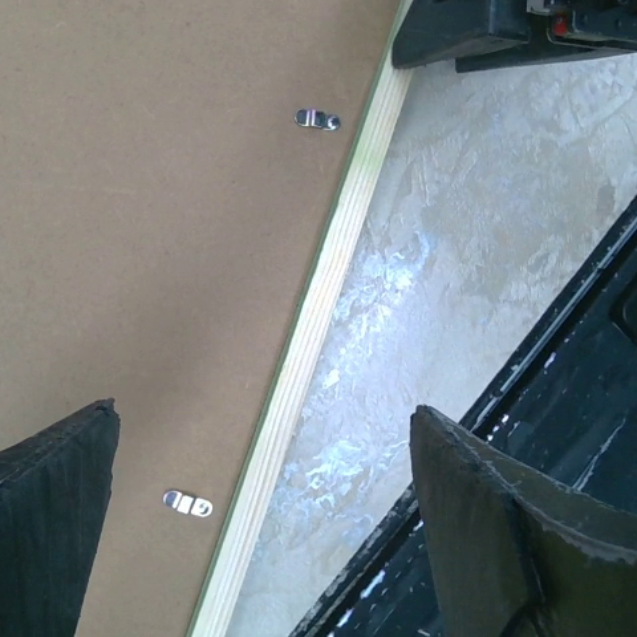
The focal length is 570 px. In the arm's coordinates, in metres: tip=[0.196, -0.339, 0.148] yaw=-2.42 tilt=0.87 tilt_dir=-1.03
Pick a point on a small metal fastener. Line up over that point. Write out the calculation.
Small metal fastener: pixel (312, 118)
Going straight down, the gripper lands at: (219, 377)
Gap right in the image ~ 0.042 m
Gap up in the image ~ 0.125 m
Image right, in the arm's axes = (cos(yaw), sin(yaw)) = (cos(-2.42), sin(-2.42)) = (-0.751, -0.661)
Image up, in the arm's axes = (-sin(yaw), cos(yaw)) = (0.661, -0.751)
Move = gap right * image right + gap up * image up = 0.042 * (-0.751, -0.661) + 0.125 * (0.661, -0.751) = (0.051, -0.122) m
Target = tip + move = (0.196, -0.339) + (0.051, -0.122) = (0.247, -0.461) m
Length of the move = sqrt(0.051**2 + (-0.122)**2) = 0.132 m
Lined up already (within 0.02 m)? 0.132 >= 0.02, so no
